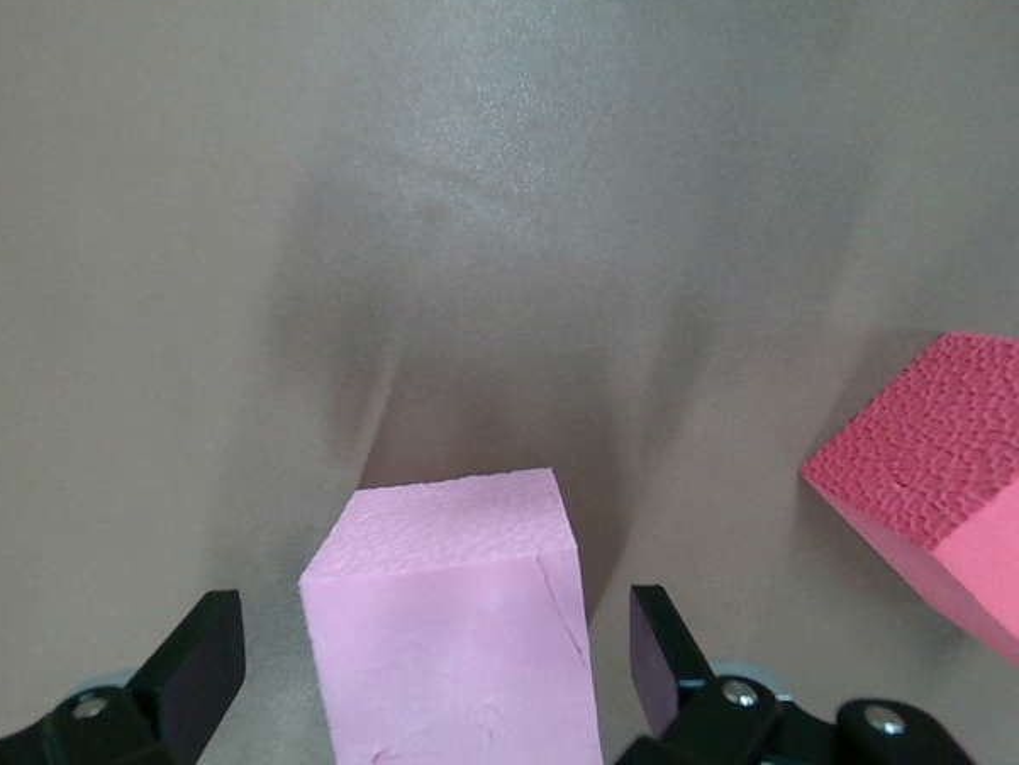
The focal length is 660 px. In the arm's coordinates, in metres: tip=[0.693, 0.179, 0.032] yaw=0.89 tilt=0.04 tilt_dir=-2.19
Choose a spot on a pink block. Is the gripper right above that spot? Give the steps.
Pink block: at (446, 621)
Where the gripper would land: (437, 599)
Offset right in the image: about 0.005 m
Offset up in the image: about 0.005 m (measured parallel to the ground, though from here the point appears below the landing spot)
Image right, in the arm's axes = (cos(yaw), sin(yaw)) = (cos(0.89), sin(0.89)) = (0.629, 0.777)
Image up, in the arm's axes = (-sin(yaw), cos(yaw)) = (-0.777, 0.629)
Move = offset right * image right + offset up * image up = 0.005 * (0.629, 0.777) + 0.005 * (-0.777, 0.629) = (-0.001, 0.007) m
Target = tip + move = (0.693, 0.179) + (-0.001, 0.007) = (0.692, 0.186) m
Length of the move = sqrt((-0.001)^2 + 0.007^2) = 0.007 m
Lined up (within 0.02 m)? 0.007 < 0.02, so yes
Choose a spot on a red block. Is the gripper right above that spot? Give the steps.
Red block: at (935, 479)
Where the gripper would land: (437, 599)
Offset right in the image: about 0.121 m
Offset up in the image: about 0.031 m
Image right, in the arm's axes = (cos(yaw), sin(yaw)) = (cos(0.89), sin(0.89)) = (0.629, 0.777)
Image up, in the arm's axes = (-sin(yaw), cos(yaw)) = (-0.777, 0.629)
Move = offset right * image right + offset up * image up = 0.121 * (0.629, 0.777) + 0.031 * (-0.777, 0.629) = (0.052, 0.114) m
Target = tip + move = (0.693, 0.179) + (0.052, 0.114) = (0.745, 0.293) m
Length of the move = sqrt(0.052^2 + 0.114^2) = 0.125 m
Lined up (within 0.02 m)? 0.125 >= 0.02, so no
